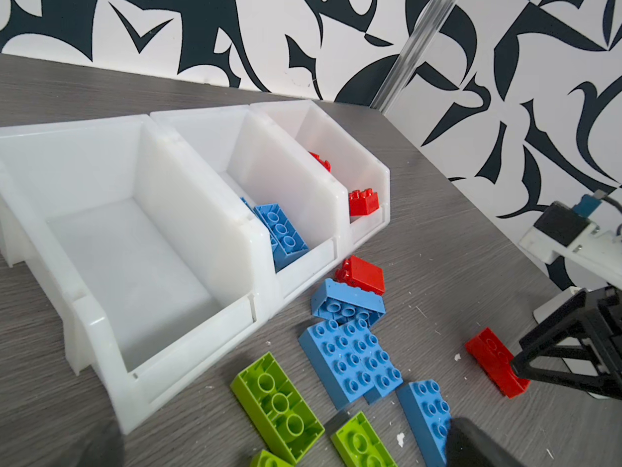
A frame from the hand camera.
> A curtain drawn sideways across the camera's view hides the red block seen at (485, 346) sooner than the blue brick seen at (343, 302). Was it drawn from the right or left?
right
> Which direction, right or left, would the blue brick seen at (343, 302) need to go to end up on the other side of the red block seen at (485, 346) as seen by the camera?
right
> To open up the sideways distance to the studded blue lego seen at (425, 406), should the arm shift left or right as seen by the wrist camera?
left
